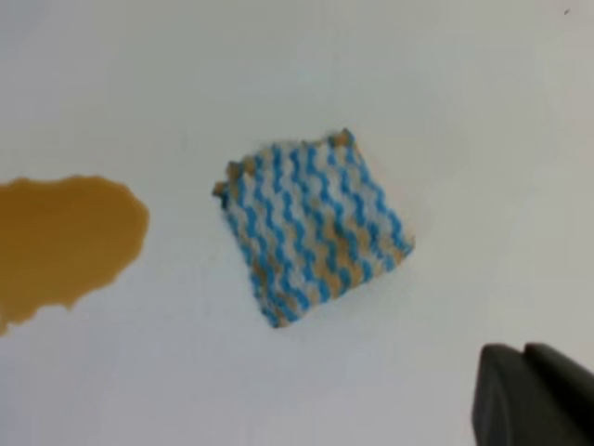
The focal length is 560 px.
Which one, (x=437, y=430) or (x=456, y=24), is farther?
(x=456, y=24)

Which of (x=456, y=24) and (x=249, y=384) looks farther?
(x=456, y=24)

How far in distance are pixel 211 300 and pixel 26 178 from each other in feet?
0.470

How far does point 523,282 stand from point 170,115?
0.245 meters

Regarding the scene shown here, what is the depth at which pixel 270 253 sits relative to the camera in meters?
0.337

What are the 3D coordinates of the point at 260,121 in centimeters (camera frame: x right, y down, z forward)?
(-1.8, -7.8, 37.4)

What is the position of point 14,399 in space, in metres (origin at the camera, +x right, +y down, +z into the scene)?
(-0.148, 0.087, 0.309)

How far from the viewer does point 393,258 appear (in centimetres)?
32.7

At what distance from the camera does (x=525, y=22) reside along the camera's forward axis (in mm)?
405

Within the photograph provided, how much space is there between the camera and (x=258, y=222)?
34.5 centimetres

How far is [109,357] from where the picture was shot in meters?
0.317

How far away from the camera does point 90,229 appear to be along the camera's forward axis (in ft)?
1.134

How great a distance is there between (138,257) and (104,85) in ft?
0.420

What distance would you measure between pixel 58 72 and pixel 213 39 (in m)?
0.108

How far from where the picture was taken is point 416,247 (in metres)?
0.342

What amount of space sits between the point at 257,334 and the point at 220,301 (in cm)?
2.9

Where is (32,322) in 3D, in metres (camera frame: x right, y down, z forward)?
(-0.145, 0.047, 0.324)

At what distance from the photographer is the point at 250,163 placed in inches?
14.24

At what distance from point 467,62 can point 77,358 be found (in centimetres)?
31.5

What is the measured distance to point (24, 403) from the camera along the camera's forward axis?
0.308m
